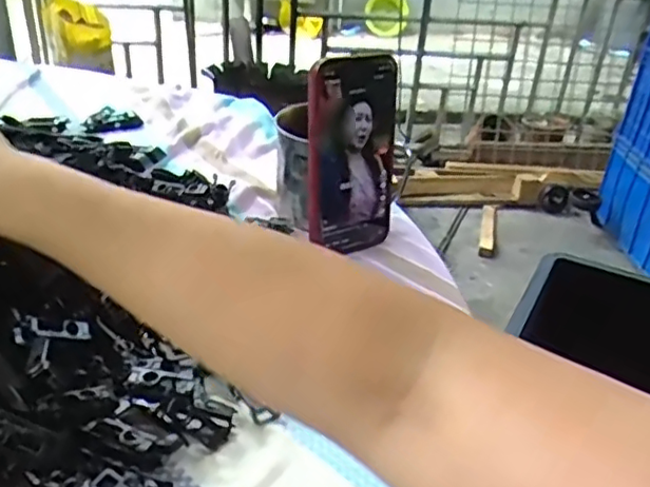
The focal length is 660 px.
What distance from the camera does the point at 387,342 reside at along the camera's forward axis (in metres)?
0.259

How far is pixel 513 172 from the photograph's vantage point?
2.761 m

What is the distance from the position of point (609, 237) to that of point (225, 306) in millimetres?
2551

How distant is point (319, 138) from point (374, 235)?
0.363 feet

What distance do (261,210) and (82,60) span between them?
1.977 metres

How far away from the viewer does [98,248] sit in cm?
28.9

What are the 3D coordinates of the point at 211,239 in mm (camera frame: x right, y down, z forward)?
(-47, -2, 273)

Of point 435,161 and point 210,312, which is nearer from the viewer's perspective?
point 210,312

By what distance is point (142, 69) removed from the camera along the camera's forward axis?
276.6cm

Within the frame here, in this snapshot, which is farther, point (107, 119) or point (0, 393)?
point (107, 119)

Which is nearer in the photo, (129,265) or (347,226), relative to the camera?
(129,265)

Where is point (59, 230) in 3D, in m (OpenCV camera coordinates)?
(-0.117, -0.006, 0.291)

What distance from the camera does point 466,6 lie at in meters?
2.660

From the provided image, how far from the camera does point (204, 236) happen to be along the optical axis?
0.274 m

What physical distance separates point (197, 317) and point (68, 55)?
235.2cm

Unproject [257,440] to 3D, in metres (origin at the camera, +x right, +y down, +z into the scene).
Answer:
(-0.038, 0.111, 0.370)

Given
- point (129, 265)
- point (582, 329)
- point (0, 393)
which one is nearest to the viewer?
point (129, 265)

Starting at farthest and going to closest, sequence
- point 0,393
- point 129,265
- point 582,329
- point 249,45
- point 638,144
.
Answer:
point 249,45
point 638,144
point 582,329
point 0,393
point 129,265

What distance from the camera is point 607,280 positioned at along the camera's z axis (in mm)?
879

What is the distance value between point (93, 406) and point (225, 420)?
7.2 cm

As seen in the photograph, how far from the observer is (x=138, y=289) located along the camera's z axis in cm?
29.1

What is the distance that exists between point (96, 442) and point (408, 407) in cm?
17.9

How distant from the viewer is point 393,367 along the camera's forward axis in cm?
25.9
